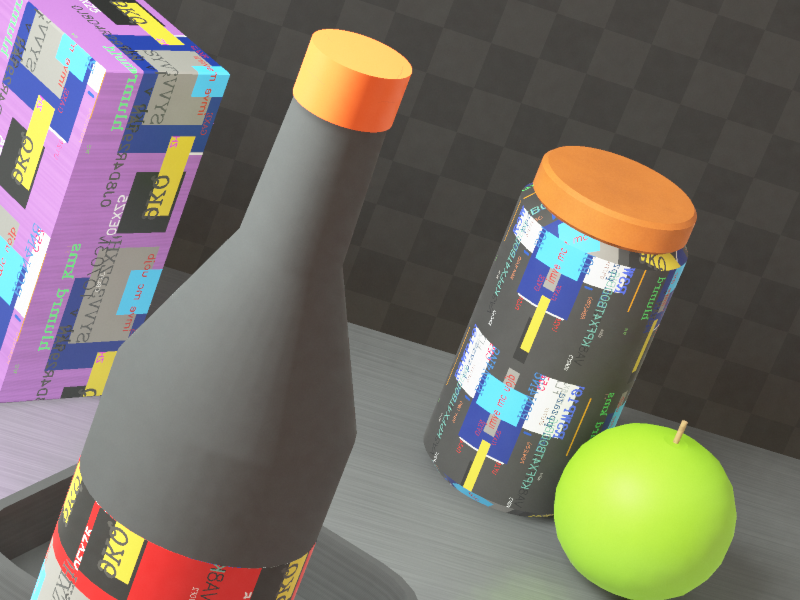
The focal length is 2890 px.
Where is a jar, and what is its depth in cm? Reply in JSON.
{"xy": [559, 326], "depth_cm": 121.8}
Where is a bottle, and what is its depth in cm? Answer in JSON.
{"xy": [239, 375], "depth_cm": 82.8}
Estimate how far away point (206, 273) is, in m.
0.840
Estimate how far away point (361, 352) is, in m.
1.354
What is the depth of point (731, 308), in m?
1.449
